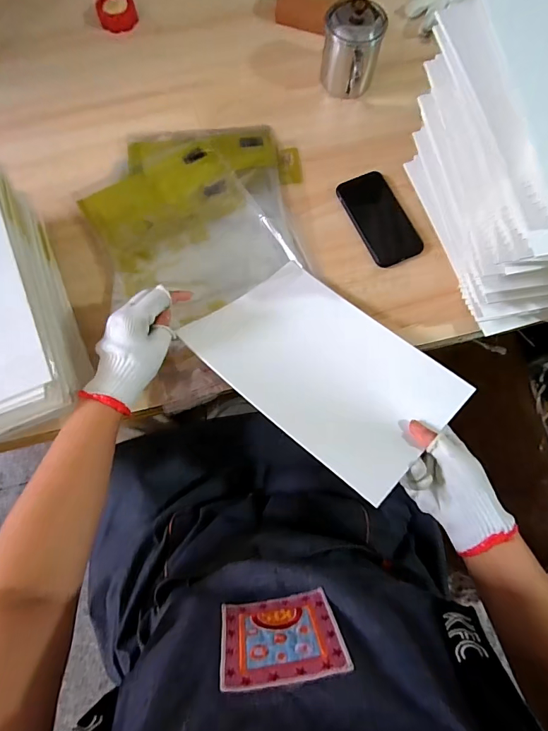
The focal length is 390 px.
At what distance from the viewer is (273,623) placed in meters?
0.282

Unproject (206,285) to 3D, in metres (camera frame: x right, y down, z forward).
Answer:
(-0.096, -0.114, 0.561)

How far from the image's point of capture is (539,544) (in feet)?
2.839

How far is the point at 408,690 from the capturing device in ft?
0.744

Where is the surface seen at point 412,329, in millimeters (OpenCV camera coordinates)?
(192, -51, 544)

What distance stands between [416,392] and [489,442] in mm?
685

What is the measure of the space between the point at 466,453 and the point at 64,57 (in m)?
0.870

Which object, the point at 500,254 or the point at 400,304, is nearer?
the point at 500,254

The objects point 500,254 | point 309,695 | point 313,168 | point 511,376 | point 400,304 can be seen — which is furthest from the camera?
point 511,376

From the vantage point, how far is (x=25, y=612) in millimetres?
298

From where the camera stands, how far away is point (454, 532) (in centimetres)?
39.5

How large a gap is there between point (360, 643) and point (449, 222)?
19.01 inches

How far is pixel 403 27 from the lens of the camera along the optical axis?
66.7 cm

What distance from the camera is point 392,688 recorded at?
22.8 centimetres

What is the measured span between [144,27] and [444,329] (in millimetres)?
712

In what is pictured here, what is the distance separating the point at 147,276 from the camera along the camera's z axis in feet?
1.829

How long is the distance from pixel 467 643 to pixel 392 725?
0.246ft

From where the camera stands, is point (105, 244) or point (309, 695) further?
point (105, 244)

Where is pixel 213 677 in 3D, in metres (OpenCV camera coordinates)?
(-0.037, 0.189, 0.238)

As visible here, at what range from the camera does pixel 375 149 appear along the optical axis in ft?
2.033

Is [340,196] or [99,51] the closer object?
[340,196]

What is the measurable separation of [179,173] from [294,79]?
0.259 metres

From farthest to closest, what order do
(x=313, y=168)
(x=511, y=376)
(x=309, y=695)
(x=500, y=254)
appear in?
(x=511, y=376) → (x=313, y=168) → (x=500, y=254) → (x=309, y=695)
